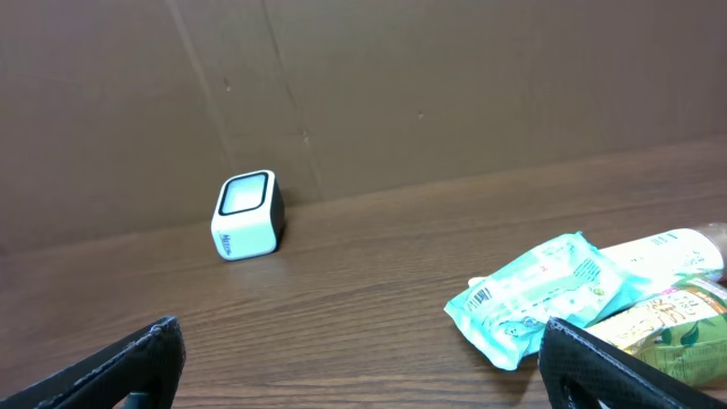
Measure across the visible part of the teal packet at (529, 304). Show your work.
Physical size ≈ 12.2 cm
Opposite edges: (467, 339), (611, 260)
Apparent size = √((611 - 467)² + (339 - 260)²) = 164 px
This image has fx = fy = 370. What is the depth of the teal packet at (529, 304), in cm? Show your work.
Depth = focal length · physical size / apparent size = 370 · 12.2 / 164 = 27.5 cm
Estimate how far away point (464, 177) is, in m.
0.61
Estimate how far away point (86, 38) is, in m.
0.58
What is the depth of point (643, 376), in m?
0.06
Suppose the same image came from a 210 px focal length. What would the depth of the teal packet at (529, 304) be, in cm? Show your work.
Depth = focal length · physical size / apparent size = 210 · 12.2 / 164 = 15.6 cm
